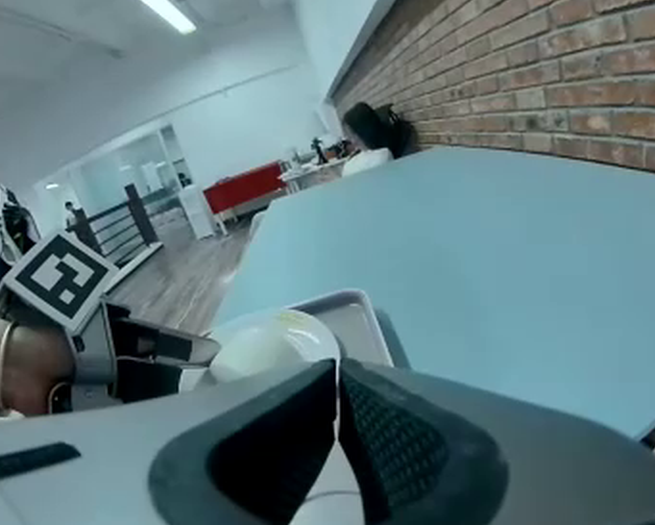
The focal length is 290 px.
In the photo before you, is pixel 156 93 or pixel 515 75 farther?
pixel 156 93

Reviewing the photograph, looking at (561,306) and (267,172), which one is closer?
(561,306)

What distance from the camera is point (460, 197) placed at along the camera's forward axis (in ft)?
1.878

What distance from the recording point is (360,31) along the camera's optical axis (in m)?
1.236

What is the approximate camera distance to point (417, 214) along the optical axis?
1.859ft

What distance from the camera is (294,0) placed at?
2893 mm

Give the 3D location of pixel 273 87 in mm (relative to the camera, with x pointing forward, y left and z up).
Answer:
(3831, 838, 2592)

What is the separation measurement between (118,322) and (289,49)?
15.391 ft

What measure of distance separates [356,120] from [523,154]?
0.953m

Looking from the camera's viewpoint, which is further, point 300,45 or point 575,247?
point 300,45

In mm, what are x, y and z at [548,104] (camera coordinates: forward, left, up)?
(529, -539, 367)

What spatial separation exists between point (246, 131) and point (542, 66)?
4268 mm

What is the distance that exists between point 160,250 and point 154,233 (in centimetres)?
31.7

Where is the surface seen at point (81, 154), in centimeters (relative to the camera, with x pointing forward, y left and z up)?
(389.0, 420.5, 166.4)

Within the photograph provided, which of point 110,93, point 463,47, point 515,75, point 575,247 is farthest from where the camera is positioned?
point 110,93

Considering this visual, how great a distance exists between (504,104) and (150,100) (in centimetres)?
492.0

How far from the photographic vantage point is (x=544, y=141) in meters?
0.595

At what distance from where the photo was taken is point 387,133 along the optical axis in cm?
143.4

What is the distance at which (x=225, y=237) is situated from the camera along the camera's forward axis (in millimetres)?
4054

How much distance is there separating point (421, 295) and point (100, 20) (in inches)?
183.54

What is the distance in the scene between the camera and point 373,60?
1610 mm

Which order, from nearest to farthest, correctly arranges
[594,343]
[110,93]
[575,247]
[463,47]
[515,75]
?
[594,343] → [575,247] → [515,75] → [463,47] → [110,93]

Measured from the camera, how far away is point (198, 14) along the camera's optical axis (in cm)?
287.7
